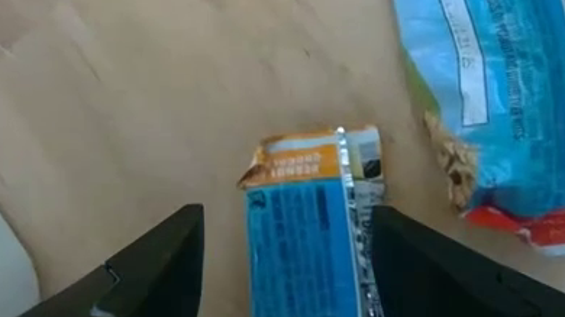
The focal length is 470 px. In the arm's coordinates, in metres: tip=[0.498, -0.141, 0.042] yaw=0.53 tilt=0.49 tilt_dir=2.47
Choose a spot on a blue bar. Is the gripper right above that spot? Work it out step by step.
Blue bar: at (312, 258)
Where the gripper would land: (290, 223)
Error right in the picture ~ 0.005 m
Error up in the picture ~ -0.009 m
Picture right, in the arm's axes = (cos(yaw), sin(yaw)) = (cos(0.53), sin(0.53)) = (0.863, 0.506)
Picture up, in the arm's axes = (-sin(yaw), cos(yaw)) = (-0.506, 0.863)
Move = error right * picture right + error up * picture up = 0.005 * (0.863, 0.506) + (-0.009) * (-0.506, 0.863) = (0.009, -0.005) m
Target = tip + move = (0.498, -0.141) + (0.009, -0.005) = (0.507, -0.146) m
Distance to move = sqrt(0.009**2 + (-0.005)**2) = 0.010 m
Lined up (within 0.02 m)? 0.010 < 0.02, so yes
